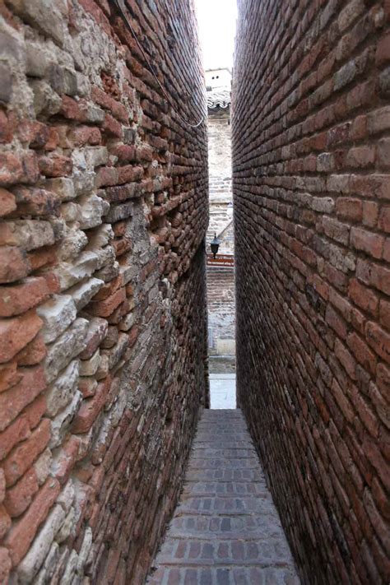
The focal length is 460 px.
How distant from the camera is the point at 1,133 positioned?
1132 mm

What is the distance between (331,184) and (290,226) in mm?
881

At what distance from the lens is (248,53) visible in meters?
5.28

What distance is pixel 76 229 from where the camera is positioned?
162 centimetres

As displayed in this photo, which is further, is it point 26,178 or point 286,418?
point 286,418

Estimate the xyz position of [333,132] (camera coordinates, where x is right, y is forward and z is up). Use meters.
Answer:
(0.58, 1.96, 0.68)

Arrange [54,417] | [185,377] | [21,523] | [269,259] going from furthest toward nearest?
[185,377] → [269,259] → [54,417] → [21,523]

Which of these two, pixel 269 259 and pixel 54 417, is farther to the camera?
pixel 269 259

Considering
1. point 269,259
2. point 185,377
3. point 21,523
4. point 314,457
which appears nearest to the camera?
point 21,523

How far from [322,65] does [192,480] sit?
3.70 metres

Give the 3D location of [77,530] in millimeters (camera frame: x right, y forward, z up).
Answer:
(-402, 1594, -816)

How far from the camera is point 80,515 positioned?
160 centimetres

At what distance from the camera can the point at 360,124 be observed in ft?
5.41

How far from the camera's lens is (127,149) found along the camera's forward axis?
2.24 metres

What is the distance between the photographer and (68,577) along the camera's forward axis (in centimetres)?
150

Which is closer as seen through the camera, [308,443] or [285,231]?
[308,443]

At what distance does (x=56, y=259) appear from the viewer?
4.84 ft

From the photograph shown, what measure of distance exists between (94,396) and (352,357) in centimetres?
101

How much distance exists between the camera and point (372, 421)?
1.63m

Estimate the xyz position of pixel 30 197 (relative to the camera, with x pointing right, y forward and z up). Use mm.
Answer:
(-446, 1261, 259)

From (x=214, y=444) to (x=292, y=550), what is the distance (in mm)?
2415

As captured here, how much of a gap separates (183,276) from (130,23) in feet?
8.20

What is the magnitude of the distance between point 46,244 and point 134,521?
5.60ft
